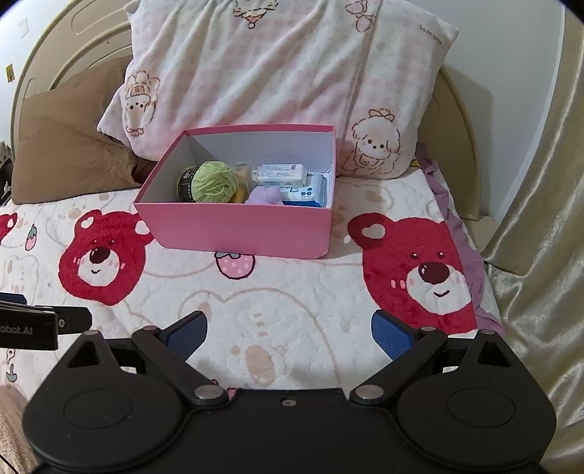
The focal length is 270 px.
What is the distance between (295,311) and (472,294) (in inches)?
10.40

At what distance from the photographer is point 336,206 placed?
1.510 ft

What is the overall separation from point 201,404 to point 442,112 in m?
0.708

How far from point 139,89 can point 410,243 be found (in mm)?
578

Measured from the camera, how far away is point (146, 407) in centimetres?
4.8

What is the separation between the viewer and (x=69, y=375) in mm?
50

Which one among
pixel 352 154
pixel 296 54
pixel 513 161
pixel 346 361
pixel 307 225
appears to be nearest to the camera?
pixel 346 361

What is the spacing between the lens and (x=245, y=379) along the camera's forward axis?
295mm

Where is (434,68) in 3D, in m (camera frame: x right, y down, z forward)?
(0.270, -0.341, 0.363)

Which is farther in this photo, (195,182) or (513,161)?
(513,161)

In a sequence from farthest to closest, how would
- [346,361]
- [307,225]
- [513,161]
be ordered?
[513,161] > [307,225] > [346,361]

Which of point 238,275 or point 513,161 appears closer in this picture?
point 238,275

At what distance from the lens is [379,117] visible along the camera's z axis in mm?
423

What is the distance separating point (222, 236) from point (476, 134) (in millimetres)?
736

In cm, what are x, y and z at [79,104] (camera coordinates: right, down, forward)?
(-51.2, -36.4, 44.2)

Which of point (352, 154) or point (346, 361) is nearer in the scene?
point (346, 361)

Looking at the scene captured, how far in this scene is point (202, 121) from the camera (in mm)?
463

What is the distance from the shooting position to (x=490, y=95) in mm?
487

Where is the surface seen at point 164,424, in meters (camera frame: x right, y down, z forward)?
(-0.026, 0.036, 0.044)

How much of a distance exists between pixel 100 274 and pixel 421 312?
1.703 feet

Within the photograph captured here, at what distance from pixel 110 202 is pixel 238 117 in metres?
0.336

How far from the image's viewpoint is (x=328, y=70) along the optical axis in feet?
1.267

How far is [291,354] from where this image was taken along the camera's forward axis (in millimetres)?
312
